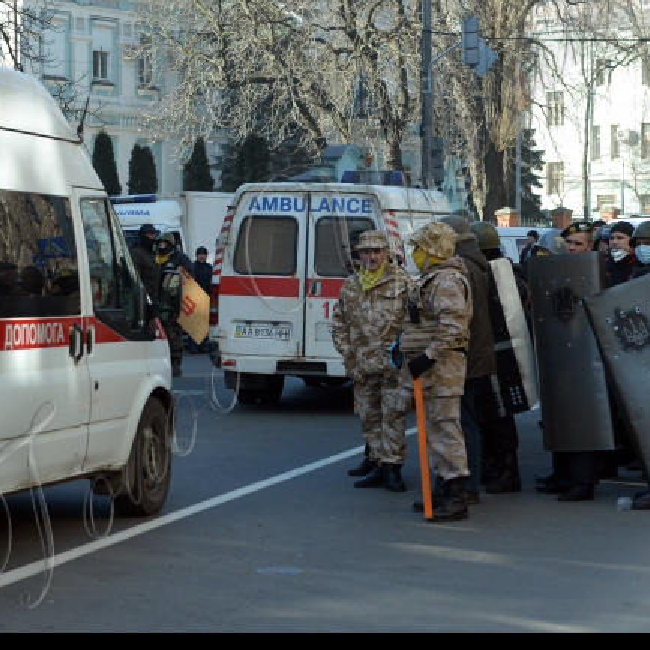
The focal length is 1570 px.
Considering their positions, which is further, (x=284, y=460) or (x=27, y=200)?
(x=284, y=460)

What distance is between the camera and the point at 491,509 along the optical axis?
34.3 ft

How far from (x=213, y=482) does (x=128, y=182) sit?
43.6 m

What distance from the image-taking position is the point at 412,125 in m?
38.0

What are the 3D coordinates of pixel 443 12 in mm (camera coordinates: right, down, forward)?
(2795, -7354, 36935)

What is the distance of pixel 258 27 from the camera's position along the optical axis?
36512mm

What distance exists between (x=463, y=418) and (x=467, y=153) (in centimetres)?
2879

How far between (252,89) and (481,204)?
632 centimetres

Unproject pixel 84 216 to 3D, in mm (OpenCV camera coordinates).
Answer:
(-1389, -625, 9066)

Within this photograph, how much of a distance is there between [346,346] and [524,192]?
59171mm

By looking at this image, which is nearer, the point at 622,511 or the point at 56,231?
the point at 56,231

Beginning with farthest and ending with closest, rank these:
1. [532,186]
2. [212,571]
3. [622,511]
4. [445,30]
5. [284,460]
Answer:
[532,186] > [445,30] > [284,460] > [622,511] > [212,571]

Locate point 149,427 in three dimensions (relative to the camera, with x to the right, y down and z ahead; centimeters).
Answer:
(-110, 64, 986)

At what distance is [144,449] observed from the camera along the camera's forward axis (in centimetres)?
976

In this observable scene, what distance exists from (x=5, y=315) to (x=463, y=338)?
3201 mm

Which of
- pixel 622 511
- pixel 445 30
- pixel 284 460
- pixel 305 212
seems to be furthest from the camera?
pixel 445 30

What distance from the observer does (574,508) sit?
10.5 metres

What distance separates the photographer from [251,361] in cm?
1604

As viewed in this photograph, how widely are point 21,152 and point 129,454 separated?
6.96 feet

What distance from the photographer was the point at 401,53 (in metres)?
36.1

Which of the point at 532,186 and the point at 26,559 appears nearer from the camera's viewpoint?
the point at 26,559

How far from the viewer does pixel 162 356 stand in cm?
1007

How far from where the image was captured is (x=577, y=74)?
44.5 metres
